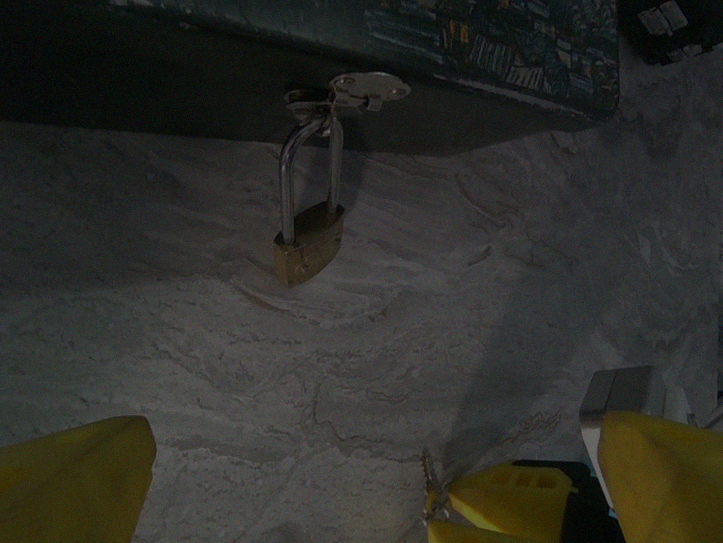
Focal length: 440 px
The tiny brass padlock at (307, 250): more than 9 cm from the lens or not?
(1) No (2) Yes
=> (2) Yes
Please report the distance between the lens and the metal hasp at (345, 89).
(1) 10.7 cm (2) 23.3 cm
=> (1) 10.7 cm
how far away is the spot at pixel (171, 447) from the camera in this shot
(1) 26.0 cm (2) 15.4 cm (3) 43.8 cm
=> (2) 15.4 cm
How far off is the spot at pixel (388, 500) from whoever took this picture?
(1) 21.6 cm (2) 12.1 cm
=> (1) 21.6 cm
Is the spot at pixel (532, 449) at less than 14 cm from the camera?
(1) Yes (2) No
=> (2) No
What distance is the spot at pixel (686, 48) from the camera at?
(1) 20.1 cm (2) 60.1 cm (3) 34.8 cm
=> (3) 34.8 cm
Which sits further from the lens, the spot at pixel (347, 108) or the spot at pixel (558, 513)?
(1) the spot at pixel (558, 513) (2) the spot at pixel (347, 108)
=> (1) the spot at pixel (558, 513)
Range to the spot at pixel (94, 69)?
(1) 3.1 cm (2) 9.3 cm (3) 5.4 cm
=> (2) 9.3 cm
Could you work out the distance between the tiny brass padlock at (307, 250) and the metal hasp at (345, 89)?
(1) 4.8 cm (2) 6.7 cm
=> (2) 6.7 cm
